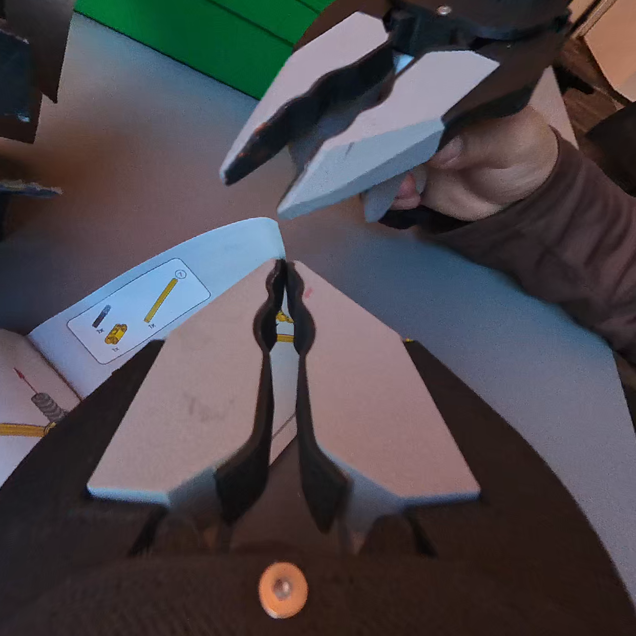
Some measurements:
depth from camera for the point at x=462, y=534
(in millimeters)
62mm
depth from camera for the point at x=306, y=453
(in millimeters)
74mm
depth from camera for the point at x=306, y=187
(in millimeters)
136mm
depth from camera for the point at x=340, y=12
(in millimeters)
175mm
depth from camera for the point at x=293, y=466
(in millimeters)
178mm
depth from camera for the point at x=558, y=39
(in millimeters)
166mm
